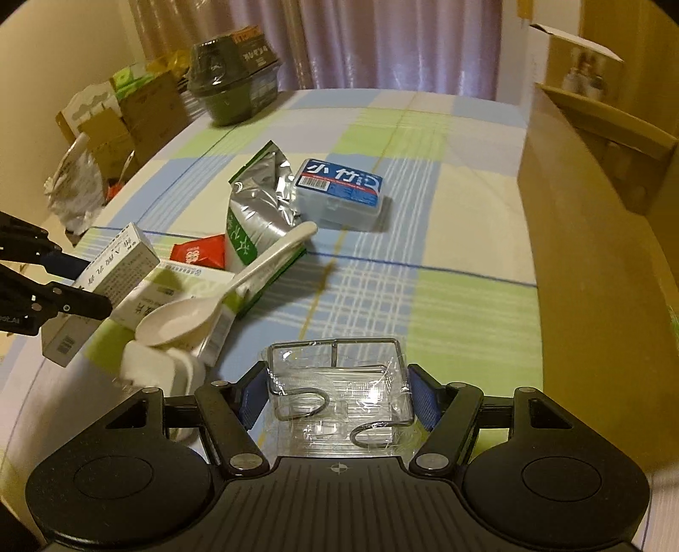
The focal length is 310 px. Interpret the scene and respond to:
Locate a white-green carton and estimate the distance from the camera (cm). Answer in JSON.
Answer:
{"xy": [178, 285], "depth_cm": 23.4}

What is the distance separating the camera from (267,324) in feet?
0.790

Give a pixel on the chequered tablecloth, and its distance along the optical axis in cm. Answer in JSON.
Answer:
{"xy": [425, 297], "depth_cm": 23.9}

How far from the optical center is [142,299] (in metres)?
0.234

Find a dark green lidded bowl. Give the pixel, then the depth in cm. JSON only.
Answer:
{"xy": [234, 81], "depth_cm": 41.9}

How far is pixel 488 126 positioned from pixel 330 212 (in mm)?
330

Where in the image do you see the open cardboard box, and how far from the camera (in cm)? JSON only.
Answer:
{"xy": [594, 255], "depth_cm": 12.8}

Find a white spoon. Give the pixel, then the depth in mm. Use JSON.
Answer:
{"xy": [212, 306], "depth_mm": 216}

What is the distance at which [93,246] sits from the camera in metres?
0.348

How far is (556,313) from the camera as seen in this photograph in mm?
179

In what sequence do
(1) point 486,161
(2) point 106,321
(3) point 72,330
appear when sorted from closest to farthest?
(3) point 72,330 < (2) point 106,321 < (1) point 486,161

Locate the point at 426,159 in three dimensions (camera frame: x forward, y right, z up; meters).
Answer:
(0.355, 0.109, 0.165)

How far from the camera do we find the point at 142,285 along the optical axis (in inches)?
9.50

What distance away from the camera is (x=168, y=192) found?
1.274ft

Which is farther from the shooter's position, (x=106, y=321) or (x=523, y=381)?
(x=106, y=321)

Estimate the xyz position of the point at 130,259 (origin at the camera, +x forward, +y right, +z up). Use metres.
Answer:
(0.181, -0.139, 0.024)

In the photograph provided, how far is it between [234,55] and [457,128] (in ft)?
1.231

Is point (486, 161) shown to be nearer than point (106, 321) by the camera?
No

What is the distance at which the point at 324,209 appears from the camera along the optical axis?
0.278m

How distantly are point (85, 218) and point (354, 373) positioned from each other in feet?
3.716

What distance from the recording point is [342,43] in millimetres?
1063

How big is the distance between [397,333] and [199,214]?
0.268 metres
